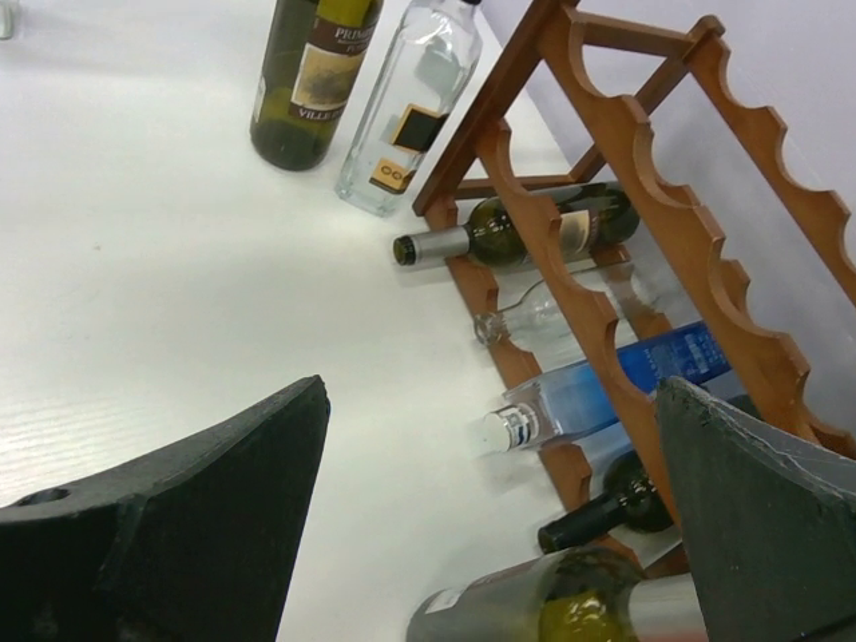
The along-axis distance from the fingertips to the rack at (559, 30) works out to 34.7 cm.
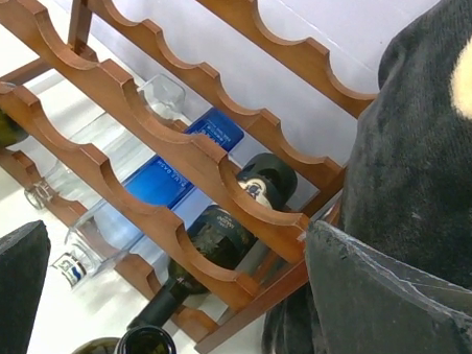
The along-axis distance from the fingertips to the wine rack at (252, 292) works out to 9.6 cm.
